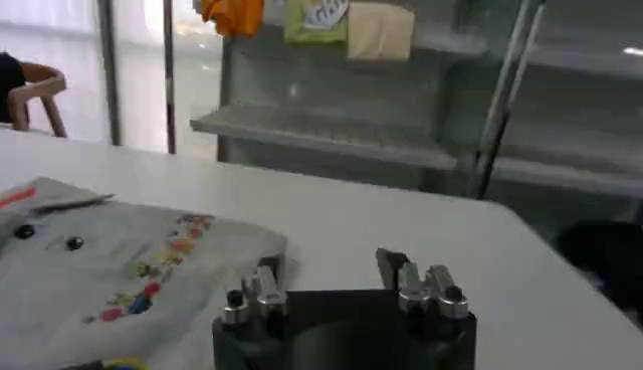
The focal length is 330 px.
Where along the depth axis is the spot at (307,52), counting from the camera, in millimetres? Roughly is fine.
1359

Where along the depth axis is the spot at (2,184), counting from the camera, in millimetres? Roughly is fine.
408

Where along the depth axis is the spot at (200,175), counting from the camera, in millimetres? Roughly is fine.
526

Where along the depth axis is the spot at (587,324), counting from the camera, in millimetres? Roughly is fine.
318

